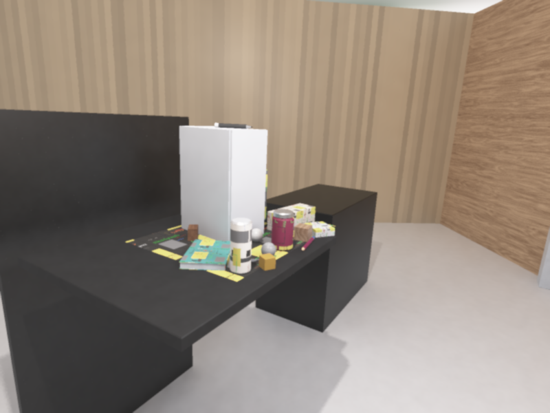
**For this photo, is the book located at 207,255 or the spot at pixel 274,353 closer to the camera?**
book located at 207,255

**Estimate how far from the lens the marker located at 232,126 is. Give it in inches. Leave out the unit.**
43.9

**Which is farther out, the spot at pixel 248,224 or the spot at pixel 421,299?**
spot at pixel 421,299

